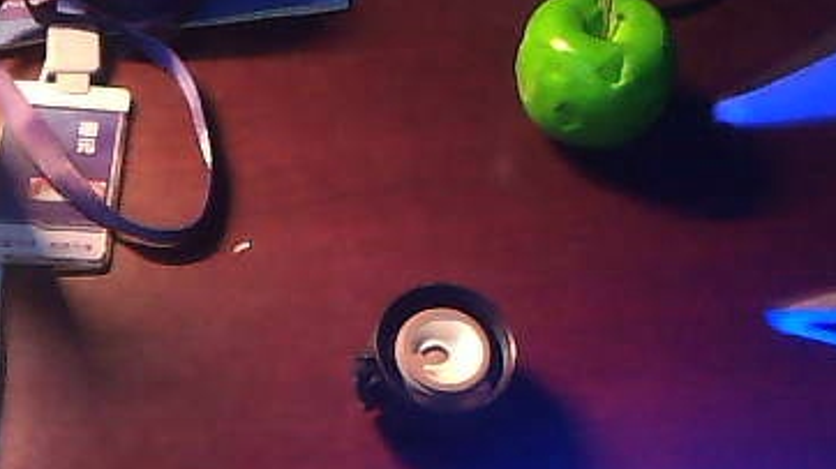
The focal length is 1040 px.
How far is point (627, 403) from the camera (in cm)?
48.3
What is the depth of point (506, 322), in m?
0.45
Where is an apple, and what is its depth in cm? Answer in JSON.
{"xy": [594, 63], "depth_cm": 50.2}
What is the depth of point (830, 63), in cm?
35.7
